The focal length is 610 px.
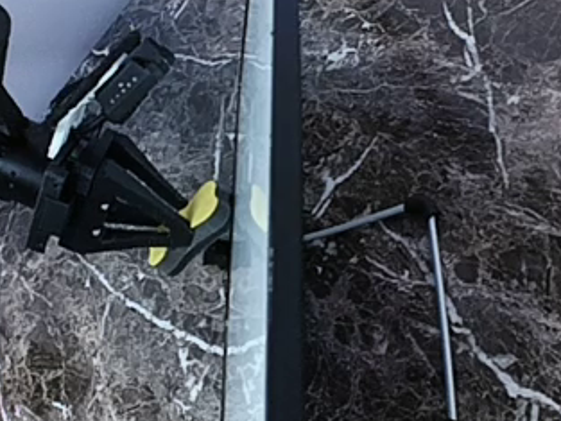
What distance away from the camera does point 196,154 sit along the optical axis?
0.529m

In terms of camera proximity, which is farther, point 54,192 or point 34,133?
point 34,133

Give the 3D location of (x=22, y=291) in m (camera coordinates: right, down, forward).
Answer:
(-0.268, 0.086, 0.598)

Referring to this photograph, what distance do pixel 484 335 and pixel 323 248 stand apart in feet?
0.423

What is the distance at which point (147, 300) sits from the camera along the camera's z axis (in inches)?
18.99

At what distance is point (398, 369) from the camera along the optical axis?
33.8cm

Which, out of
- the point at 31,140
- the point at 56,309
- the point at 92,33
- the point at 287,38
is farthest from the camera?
the point at 92,33

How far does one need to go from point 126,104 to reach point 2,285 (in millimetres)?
366

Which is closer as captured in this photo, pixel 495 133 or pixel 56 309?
pixel 495 133

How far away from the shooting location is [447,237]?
0.358 metres

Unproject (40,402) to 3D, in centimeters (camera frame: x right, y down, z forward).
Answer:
(-21.3, 17.3, 50.3)

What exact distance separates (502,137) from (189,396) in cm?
27.3

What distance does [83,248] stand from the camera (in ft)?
1.289

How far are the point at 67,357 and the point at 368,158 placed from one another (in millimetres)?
310

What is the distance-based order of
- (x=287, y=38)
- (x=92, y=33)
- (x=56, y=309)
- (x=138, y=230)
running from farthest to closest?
(x=92, y=33)
(x=56, y=309)
(x=138, y=230)
(x=287, y=38)

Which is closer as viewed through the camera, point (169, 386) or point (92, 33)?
point (169, 386)

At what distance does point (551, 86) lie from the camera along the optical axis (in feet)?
1.177

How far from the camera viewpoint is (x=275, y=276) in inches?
3.88

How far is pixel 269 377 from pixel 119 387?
1.327ft

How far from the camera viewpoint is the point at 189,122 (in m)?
0.556

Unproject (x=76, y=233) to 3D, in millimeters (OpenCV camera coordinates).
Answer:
(-133, 16, 385)

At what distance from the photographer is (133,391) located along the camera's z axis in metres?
0.446

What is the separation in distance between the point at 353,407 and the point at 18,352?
14.38 inches
